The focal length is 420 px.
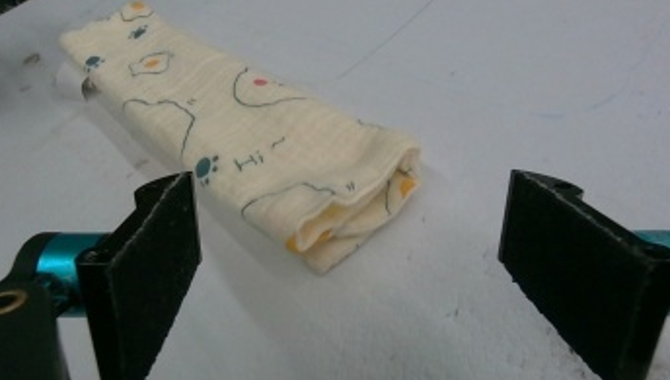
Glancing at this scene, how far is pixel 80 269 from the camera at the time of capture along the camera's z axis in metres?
0.06

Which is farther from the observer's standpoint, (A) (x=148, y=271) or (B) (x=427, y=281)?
(B) (x=427, y=281)

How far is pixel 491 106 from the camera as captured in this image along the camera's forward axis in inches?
8.54

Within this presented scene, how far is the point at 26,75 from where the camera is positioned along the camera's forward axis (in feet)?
1.16

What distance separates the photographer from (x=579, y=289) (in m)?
0.08

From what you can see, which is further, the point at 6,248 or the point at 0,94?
the point at 0,94

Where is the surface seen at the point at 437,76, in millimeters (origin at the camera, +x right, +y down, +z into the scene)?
(57, -63, 240)

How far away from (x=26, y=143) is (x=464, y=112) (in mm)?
291

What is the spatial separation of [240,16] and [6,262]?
0.24m

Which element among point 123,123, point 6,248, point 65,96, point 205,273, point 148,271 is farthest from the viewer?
point 65,96

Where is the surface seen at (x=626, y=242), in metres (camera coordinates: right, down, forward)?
(0.046, 0.008, 0.071)

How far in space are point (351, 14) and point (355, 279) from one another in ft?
0.69

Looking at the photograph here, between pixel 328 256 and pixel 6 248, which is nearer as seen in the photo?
pixel 328 256

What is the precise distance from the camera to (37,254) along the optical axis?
0.07 m

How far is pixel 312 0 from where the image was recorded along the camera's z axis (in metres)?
0.33

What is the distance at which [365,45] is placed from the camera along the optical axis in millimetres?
274

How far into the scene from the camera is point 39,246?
2.83 inches

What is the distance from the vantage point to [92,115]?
0.29 metres

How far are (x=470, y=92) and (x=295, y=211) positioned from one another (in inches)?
4.99

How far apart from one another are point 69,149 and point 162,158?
80 millimetres

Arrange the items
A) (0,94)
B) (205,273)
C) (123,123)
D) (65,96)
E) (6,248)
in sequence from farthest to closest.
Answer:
(0,94) → (65,96) → (123,123) → (6,248) → (205,273)

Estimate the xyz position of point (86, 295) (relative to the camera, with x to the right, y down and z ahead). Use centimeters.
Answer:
(-3.9, 1.7, 6.5)

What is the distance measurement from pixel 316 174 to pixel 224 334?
0.07 m
